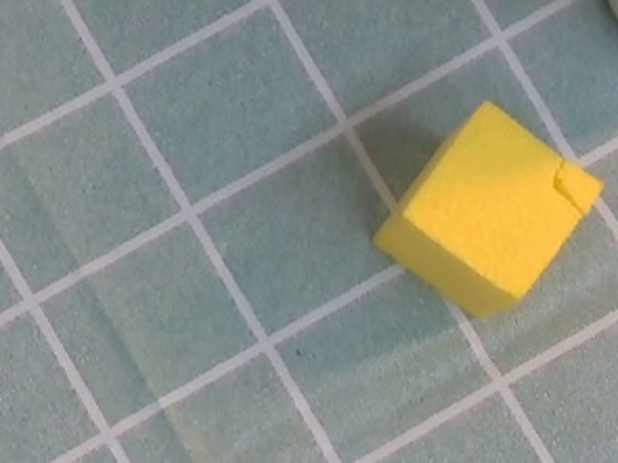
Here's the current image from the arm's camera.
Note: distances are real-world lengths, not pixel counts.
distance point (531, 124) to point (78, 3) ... 0.127 meters
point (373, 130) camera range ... 0.353 meters
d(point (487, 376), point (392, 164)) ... 0.062 meters
